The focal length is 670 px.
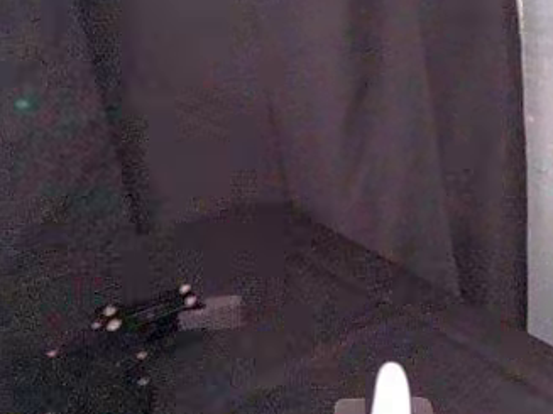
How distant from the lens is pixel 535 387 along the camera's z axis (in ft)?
1.484

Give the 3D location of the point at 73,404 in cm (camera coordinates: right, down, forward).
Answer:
(-9.3, 9.1, 32.2)

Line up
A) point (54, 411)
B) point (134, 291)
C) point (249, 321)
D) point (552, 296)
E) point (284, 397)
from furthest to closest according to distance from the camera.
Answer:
point (552, 296)
point (134, 291)
point (249, 321)
point (284, 397)
point (54, 411)

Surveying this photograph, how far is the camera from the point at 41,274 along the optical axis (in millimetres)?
764

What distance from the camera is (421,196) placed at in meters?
0.887

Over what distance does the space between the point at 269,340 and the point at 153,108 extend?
343 mm

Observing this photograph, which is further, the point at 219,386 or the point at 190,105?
the point at 190,105

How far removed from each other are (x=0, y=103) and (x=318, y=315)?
1.306ft

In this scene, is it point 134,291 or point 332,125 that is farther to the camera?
point 332,125

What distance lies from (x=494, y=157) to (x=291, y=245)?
0.294 metres

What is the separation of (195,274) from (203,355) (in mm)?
152

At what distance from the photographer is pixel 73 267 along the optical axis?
0.765 metres

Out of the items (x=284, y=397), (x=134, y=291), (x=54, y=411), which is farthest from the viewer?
(x=134, y=291)

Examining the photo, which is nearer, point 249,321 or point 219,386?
point 219,386

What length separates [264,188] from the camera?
2.853ft

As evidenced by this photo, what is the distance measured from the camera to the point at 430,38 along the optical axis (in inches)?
31.61

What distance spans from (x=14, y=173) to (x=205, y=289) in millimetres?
251

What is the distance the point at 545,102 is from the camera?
2.621 ft

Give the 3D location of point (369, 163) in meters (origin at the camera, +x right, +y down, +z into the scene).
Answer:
(0.123, -0.058, 0.866)

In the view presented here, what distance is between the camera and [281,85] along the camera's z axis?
817 mm

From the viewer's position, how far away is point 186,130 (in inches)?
31.87

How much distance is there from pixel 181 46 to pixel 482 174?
1.337 feet

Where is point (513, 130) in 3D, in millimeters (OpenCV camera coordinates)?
(296, -95, 805)
